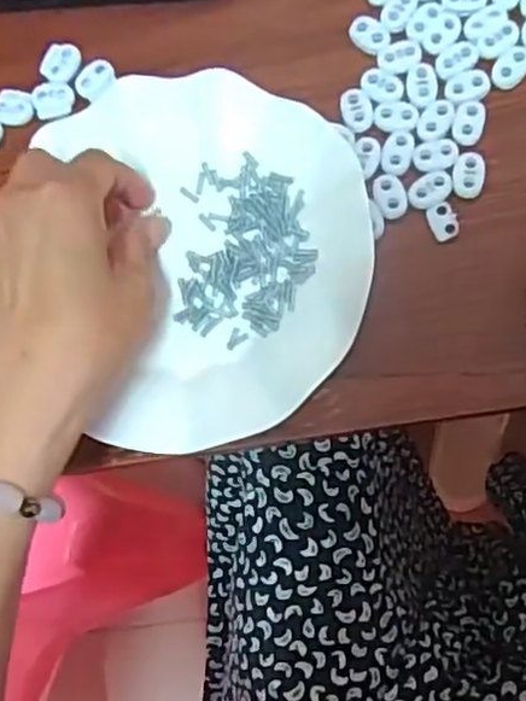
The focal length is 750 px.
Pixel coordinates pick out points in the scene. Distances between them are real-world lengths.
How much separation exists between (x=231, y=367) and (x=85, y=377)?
0.269ft

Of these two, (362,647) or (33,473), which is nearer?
(33,473)

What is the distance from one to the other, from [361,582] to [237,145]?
10.13 inches

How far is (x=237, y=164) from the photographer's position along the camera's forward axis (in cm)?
40.1

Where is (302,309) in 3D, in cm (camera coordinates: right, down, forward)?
(2.0, -1.9, 37.3)

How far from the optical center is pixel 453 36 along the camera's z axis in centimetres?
40.2

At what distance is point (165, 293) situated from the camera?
0.394m

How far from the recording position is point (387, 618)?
0.446 metres

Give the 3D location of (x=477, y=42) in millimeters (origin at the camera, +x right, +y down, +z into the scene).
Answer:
(109, -153, 399)

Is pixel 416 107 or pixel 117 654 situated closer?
pixel 416 107

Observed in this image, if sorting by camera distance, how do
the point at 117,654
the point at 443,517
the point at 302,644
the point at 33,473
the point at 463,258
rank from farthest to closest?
the point at 117,654
the point at 443,517
the point at 302,644
the point at 463,258
the point at 33,473

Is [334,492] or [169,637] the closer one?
[334,492]

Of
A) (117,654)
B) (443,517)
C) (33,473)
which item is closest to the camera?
(33,473)

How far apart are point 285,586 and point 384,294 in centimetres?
18.7

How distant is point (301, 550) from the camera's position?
17.42 inches

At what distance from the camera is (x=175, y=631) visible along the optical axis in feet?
2.943

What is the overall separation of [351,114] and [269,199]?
6.1 centimetres

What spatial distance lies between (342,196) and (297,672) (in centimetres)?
27.0

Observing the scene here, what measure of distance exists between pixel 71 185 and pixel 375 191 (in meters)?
0.148

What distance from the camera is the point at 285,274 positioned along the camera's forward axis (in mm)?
385

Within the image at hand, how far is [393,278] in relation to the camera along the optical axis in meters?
0.383

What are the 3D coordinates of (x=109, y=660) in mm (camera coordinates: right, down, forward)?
(-181, 365, 859)

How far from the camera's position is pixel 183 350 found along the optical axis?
0.383 metres
